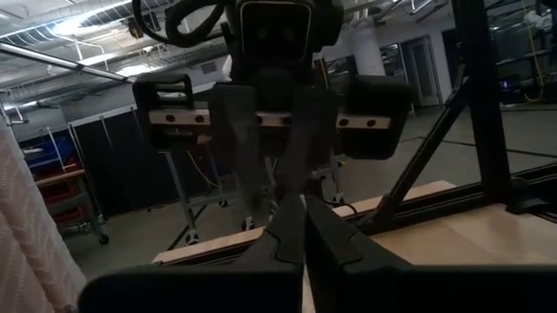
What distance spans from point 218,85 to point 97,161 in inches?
185.52

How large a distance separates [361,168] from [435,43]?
3006 mm

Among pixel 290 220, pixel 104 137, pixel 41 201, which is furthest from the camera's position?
pixel 104 137

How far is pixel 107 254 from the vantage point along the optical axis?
3.01 meters

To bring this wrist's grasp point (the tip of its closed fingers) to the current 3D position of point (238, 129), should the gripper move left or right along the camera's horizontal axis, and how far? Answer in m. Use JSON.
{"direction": "left", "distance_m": 0.035}

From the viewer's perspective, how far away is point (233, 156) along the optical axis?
0.549 ft

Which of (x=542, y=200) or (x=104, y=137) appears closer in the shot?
(x=542, y=200)

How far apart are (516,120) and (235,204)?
13.419 feet

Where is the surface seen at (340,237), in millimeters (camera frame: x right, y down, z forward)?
(15, 20, 71)

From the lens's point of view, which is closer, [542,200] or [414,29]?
[542,200]

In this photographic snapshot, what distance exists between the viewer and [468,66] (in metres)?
0.47

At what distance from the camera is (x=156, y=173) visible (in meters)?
4.12

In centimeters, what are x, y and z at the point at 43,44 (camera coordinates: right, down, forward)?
(-312.1, -150.3, 366.5)

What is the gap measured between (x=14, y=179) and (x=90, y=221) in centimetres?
291.9

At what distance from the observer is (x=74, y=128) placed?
4052mm

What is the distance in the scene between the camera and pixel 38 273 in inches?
38.39

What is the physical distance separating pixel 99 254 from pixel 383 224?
3499 millimetres

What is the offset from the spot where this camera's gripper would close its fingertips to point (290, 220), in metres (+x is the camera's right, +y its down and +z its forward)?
(-0.007, -0.001, -0.028)

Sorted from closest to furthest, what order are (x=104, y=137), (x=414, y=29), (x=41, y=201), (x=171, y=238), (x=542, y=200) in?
(x=542, y=200) → (x=41, y=201) → (x=171, y=238) → (x=104, y=137) → (x=414, y=29)

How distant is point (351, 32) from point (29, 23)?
456.3 centimetres

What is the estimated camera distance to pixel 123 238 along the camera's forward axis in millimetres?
3415

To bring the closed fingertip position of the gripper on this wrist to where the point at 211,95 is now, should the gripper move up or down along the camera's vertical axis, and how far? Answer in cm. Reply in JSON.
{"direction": "up", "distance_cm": 5.9}

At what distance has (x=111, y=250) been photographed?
3.10 meters

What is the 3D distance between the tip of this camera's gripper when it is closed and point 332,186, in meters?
3.05

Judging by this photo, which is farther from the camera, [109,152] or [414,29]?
[414,29]

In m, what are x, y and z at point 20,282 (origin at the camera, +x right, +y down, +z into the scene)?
(-0.841, 0.400, 0.904)

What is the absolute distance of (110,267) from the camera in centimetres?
263.3
